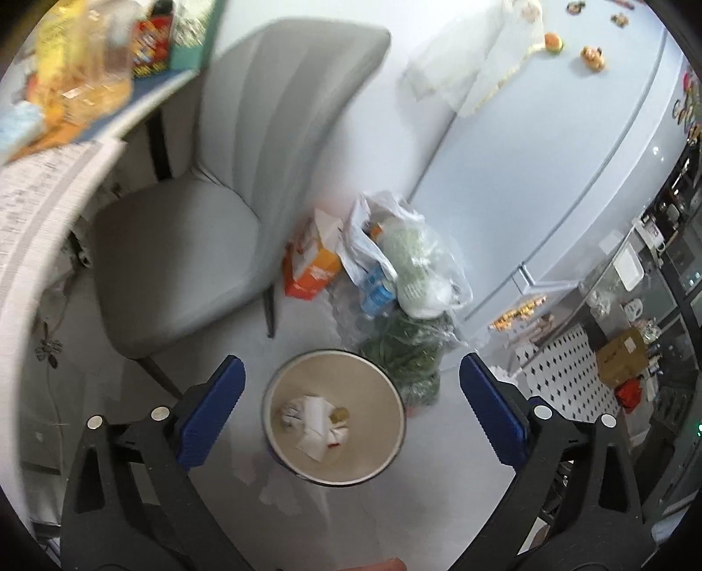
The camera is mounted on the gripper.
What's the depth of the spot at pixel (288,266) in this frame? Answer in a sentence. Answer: Seen from the camera, the spot at pixel (288,266) lies at a depth of 1.000 m.
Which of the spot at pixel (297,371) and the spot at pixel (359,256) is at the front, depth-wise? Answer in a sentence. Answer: The nearer to the camera, of the spot at pixel (297,371) and the spot at pixel (359,256), is the spot at pixel (297,371).
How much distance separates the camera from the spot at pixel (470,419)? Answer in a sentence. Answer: The z-distance from the camera to the spot at pixel (470,419) is 0.942 m.
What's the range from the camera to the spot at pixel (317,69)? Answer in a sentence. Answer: From the lens, the spot at pixel (317,69) is about 0.334 m away.
